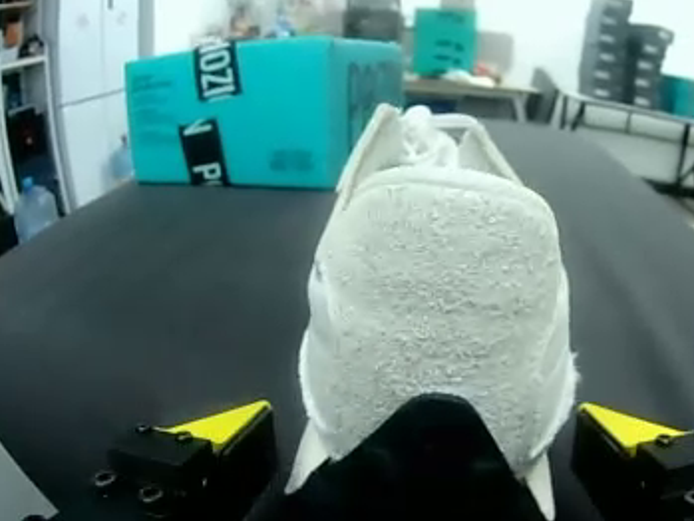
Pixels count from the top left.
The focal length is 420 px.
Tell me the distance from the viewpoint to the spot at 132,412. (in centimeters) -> 17.1
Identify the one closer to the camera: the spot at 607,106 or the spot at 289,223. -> spot at 289,223
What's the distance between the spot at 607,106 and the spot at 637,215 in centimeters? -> 238.0
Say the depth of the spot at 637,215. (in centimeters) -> 36.6
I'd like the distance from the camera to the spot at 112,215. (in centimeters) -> 40.0
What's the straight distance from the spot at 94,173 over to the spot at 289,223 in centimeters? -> 292.3
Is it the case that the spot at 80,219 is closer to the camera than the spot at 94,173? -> Yes
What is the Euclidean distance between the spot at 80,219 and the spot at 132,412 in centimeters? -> 32.1
